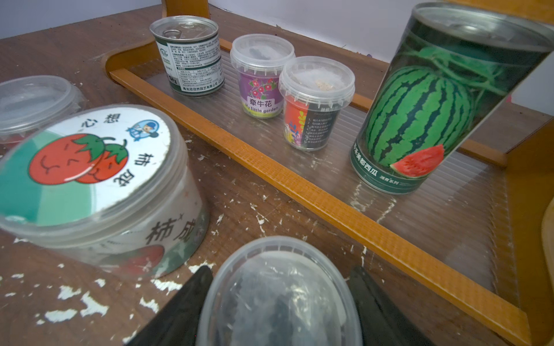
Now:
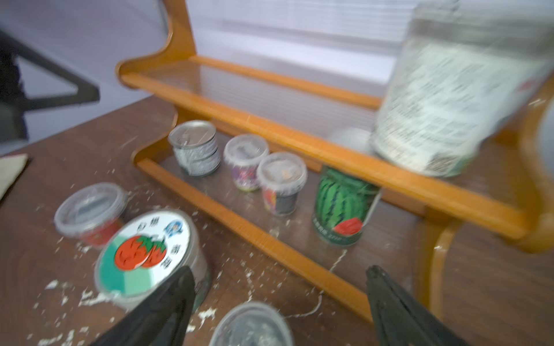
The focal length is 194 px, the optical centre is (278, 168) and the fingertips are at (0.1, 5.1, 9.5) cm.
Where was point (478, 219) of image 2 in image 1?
out of view
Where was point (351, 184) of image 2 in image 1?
[469, 70]
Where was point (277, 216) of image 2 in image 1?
[302, 151]
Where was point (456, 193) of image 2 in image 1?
out of view
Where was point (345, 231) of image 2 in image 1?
[411, 169]
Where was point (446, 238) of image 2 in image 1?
out of view
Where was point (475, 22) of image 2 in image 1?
out of view
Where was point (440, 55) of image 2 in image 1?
out of view
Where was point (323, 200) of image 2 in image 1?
[388, 118]
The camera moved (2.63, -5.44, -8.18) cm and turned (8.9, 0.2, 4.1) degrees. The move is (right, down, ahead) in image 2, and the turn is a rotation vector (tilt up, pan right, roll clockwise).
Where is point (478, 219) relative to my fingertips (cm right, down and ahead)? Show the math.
Match in image 1: out of view, so can't triangulate
Depth ≈ 12.8 cm
Right of the camera ≈ 13.2 cm
Down from the camera ≈ 3.2 cm
Offset = (right, down, depth) − fingertips = (13.2, 3.2, 12.8) − (0.1, 5.1, 9.5) = (13.1, -1.9, 3.3) cm
Would the fingertips close on that exact spot? no
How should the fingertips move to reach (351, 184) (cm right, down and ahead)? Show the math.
Match in image 1: (469, 70)
Lens distortion: small
With the camera's turn undone = (469, 70) rotated by (-8.9, -0.2, -4.1) degrees = (449, 93)
Disparity in x = 449 − 351 = 98 px
Pixels from centre = 449 − 278 = 171 px
Depth = (focal length × move right − pixels from centre × move ahead) / disparity = (194 × 2.63 − 171 × (-8.18)) / 98 = (510.22 − (-1398.78)) / 98 = 1909 / 98 = 19.5 cm
Right of the camera = (x − centre x) × depth / focal length = (351 − 278) × 19.5 / 194 = 7.3 cm
Down from the camera = (y − centre y) × depth / focal length = (184 − 168) × 19.5 / 194 = 1.6 cm
Offset = (right, down, depth) − fingertips = (7.3, 1.6, 19.5) − (0.1, 5.1, 9.5) = (7.2, -3.5, 10.0) cm
Would the fingertips close on that exact spot? no
